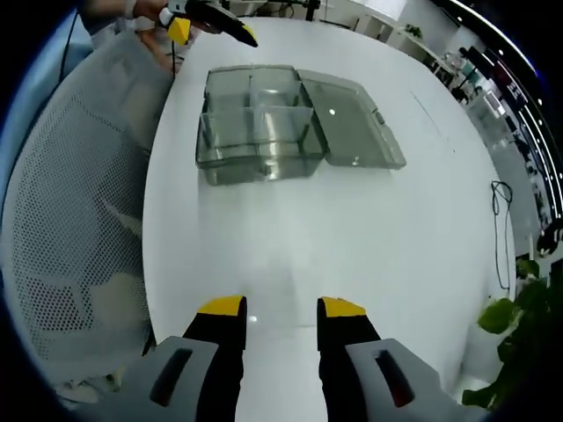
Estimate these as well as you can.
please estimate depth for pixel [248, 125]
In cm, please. Around 20.8 cm
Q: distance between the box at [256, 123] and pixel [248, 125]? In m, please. Around 0.010 m
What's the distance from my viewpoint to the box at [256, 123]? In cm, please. Around 21.0 cm
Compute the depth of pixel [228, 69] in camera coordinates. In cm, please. Around 18.2 cm
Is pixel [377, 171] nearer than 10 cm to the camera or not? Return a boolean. False
